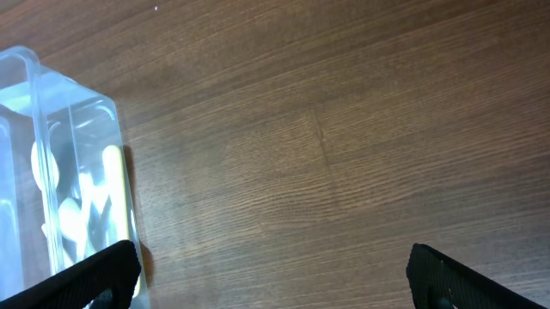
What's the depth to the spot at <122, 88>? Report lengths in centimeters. Around 31.6 centimeters
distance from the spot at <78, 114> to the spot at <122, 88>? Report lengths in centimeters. Around 5.8 centimeters
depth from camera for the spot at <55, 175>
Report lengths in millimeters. Around 309 millimeters
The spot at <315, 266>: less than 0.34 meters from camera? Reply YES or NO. YES
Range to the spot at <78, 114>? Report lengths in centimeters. Around 31.5 centimeters
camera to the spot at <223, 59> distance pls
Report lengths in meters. Around 0.293 meters
